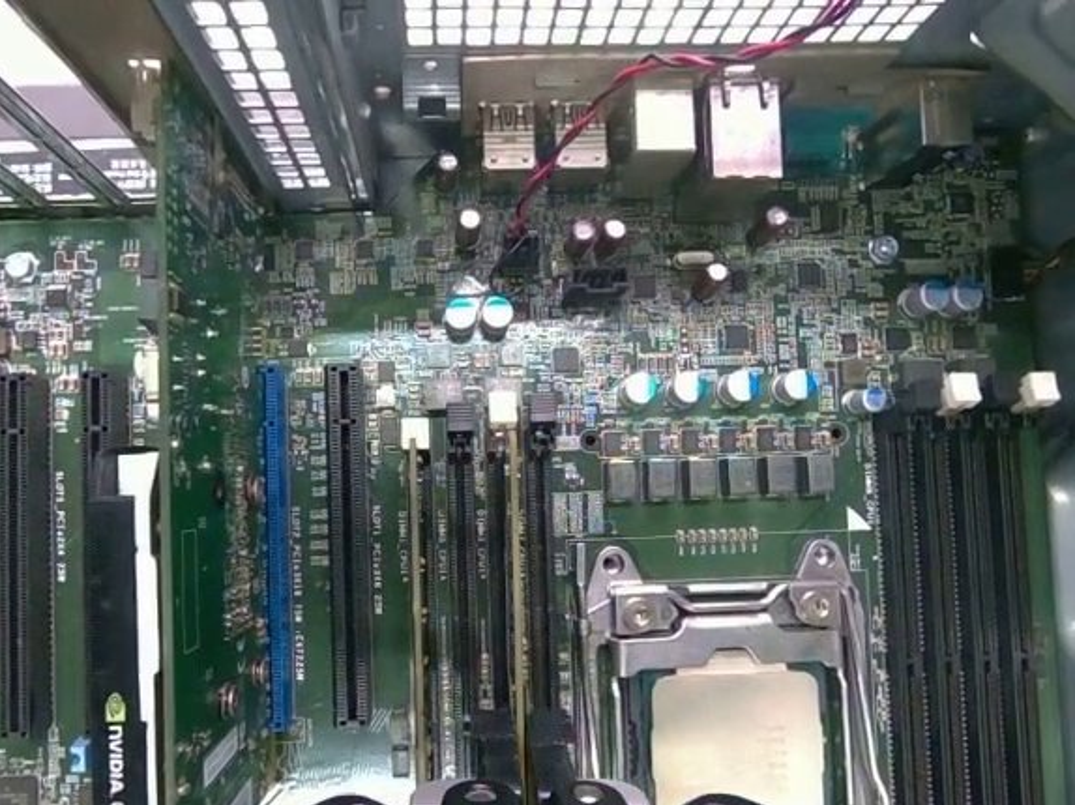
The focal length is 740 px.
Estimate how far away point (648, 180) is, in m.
0.188
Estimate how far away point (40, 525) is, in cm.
18.8
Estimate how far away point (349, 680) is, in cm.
18.7
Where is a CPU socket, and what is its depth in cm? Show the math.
Location: (738, 731)
Edge pixels: (573, 702), (871, 693)
Size in the image = √((871 - 573)² + (702 - 693)²) = 298 px
Physical size ≈ 7.7 cm
Depth = focal length × physical size / size in the image = 740 × 7.7 / 298 = 19.1 cm
